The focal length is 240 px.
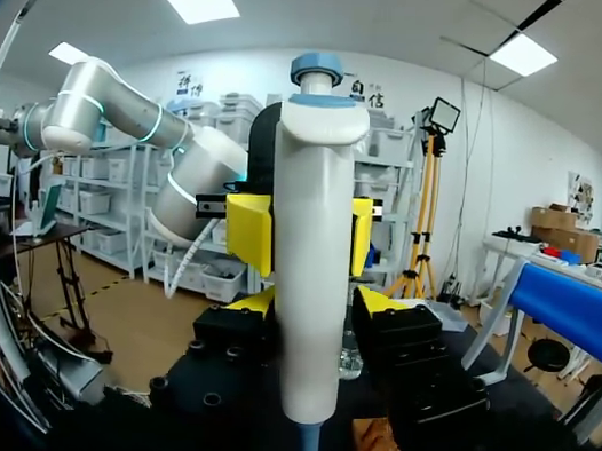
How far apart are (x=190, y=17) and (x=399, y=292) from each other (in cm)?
316.6

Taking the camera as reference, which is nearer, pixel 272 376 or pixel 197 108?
pixel 272 376

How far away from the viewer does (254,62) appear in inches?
85.32

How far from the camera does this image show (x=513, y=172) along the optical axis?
2.070m

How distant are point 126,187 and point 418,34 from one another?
10.271 feet

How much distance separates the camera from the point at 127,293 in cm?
175.4

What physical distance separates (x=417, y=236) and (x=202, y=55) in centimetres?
299.7

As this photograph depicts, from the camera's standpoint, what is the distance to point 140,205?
2.275 meters

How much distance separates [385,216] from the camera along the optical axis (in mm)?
1723

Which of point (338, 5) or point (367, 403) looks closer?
point (367, 403)

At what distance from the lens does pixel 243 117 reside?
1763 mm

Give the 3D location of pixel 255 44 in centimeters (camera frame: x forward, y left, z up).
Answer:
(207.7, 54.6, 196.6)

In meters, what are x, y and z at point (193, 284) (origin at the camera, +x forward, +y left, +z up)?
(1.985, 0.964, -0.544)

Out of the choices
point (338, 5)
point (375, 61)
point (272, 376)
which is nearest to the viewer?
point (272, 376)

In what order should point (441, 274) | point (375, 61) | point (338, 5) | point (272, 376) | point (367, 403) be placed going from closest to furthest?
point (367, 403), point (272, 376), point (338, 5), point (375, 61), point (441, 274)

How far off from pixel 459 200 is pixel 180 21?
3.522 m

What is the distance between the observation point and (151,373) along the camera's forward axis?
100.2 cm

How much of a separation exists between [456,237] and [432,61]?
77.49 inches

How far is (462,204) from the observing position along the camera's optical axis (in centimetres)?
218.5

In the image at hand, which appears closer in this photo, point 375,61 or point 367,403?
point 367,403

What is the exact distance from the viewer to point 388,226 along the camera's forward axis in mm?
2246

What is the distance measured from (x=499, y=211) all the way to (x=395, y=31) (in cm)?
232.6

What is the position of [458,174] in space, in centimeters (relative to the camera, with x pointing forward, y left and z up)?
(215.3, -168.4, 51.5)
